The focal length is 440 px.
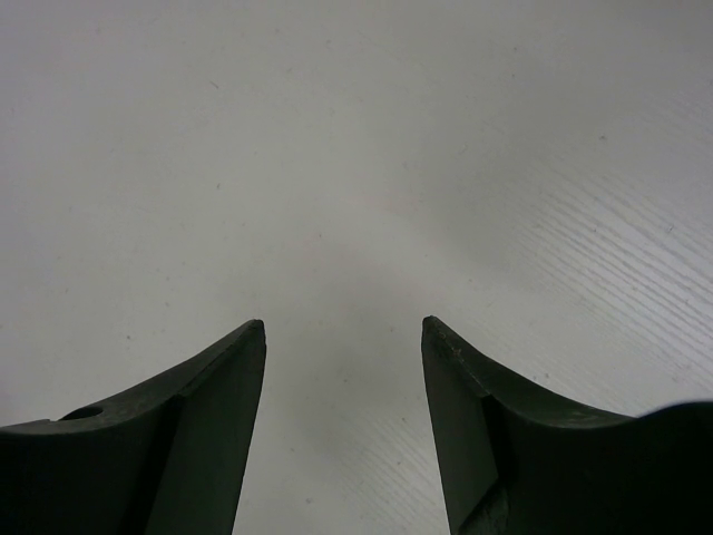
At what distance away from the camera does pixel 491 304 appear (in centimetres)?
25.9

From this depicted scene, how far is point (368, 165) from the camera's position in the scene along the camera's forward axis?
0.292 m

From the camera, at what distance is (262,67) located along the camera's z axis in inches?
12.87

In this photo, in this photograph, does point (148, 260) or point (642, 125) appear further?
point (148, 260)

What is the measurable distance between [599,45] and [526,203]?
97mm

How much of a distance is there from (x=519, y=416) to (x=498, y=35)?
267 mm

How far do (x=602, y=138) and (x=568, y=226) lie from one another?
0.171 ft

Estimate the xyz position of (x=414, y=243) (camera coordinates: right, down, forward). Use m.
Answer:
(0.035, -0.017, 0.278)

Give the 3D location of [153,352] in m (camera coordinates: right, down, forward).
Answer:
(-0.163, 0.065, 0.348)

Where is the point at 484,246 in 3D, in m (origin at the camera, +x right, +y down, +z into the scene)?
(0.075, -0.014, 0.263)

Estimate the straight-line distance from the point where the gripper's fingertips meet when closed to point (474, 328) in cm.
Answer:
13.6

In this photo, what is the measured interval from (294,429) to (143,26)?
0.356 meters

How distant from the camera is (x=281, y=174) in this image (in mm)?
316

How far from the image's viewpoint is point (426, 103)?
0.281 metres

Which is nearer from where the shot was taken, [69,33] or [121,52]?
[121,52]

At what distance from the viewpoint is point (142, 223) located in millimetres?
360

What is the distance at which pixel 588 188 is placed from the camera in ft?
0.802

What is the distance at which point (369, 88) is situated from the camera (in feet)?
0.968

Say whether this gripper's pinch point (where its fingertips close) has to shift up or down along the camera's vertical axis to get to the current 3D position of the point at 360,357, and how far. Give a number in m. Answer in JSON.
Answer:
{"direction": "down", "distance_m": 0.037}

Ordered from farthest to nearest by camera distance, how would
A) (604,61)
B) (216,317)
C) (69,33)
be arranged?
(69,33), (216,317), (604,61)

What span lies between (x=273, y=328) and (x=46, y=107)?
323 millimetres

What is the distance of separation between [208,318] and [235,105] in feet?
0.533

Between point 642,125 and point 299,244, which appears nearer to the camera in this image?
point 642,125

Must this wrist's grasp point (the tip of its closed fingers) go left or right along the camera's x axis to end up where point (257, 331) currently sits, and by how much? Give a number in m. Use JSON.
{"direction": "left", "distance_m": 0.027}

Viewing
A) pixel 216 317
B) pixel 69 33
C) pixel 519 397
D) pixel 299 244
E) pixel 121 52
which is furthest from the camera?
pixel 69 33

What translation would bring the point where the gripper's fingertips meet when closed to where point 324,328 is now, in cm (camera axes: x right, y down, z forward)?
(-1.8, 1.9, 14.7)

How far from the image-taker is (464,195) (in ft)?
0.882
